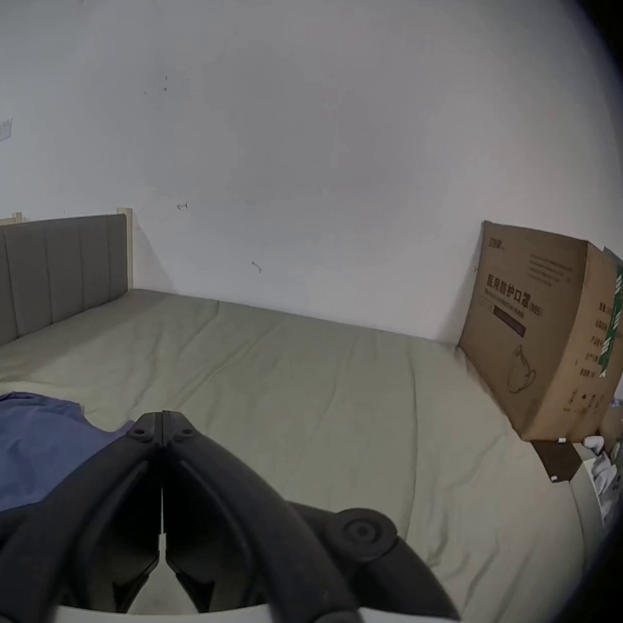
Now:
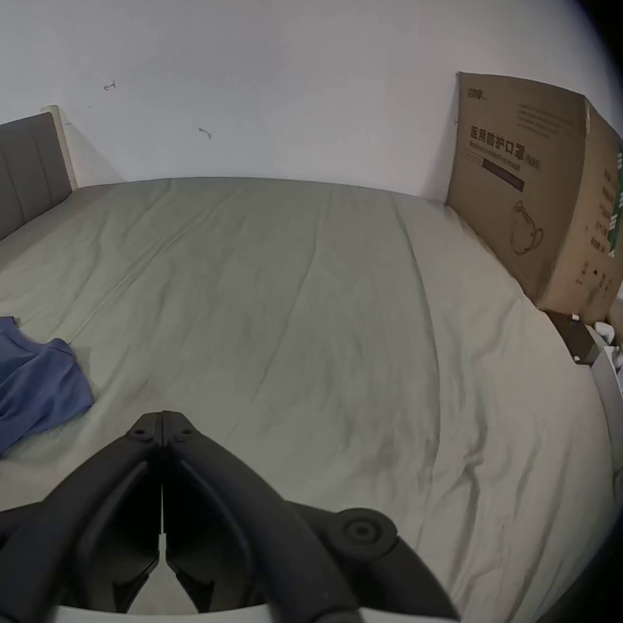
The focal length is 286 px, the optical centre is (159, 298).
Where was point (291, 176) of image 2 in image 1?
[323, 316]
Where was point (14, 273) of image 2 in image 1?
[77, 361]
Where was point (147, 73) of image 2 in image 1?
[217, 202]
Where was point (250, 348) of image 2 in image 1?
[272, 470]
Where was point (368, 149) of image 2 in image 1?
[394, 297]
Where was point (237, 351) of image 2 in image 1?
[262, 471]
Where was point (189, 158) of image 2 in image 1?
[237, 286]
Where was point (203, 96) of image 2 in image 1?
[261, 233]
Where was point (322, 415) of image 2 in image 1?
hidden
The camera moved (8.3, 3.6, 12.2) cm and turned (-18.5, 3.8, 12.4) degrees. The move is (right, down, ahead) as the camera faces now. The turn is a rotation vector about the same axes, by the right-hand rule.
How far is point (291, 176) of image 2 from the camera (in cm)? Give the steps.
Match in image 1: (323, 316)
Lens distortion: too large to triangulate
Depth ≈ 86.6 cm
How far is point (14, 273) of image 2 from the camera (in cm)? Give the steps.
Match in image 1: (77, 361)
Lens distortion: too large to triangulate
Depth ≈ 59.7 cm
